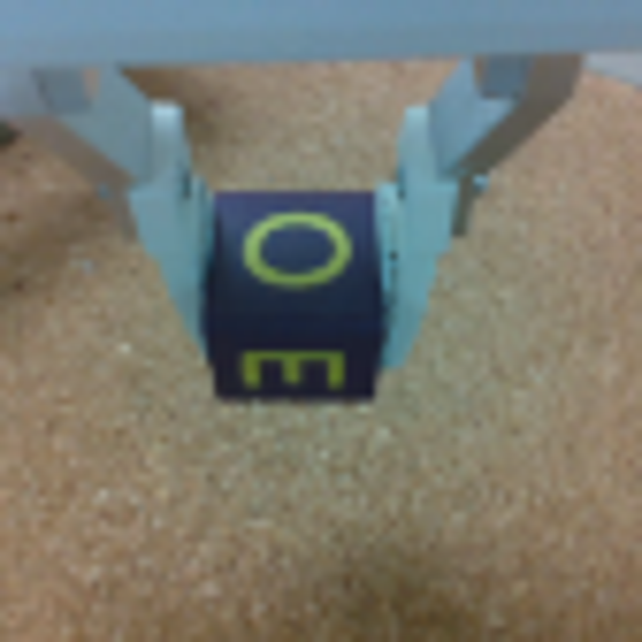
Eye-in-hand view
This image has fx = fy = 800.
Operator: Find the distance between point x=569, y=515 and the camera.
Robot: 28.0 cm
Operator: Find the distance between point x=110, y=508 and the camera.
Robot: 28.5 cm
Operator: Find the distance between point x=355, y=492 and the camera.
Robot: 28.7 cm
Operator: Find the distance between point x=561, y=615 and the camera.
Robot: 25.8 cm
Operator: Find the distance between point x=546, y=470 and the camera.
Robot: 29.1 cm
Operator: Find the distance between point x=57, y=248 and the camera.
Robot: 36.7 cm
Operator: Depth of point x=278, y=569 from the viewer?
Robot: 27.0 cm
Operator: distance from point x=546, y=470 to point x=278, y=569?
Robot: 10.2 cm
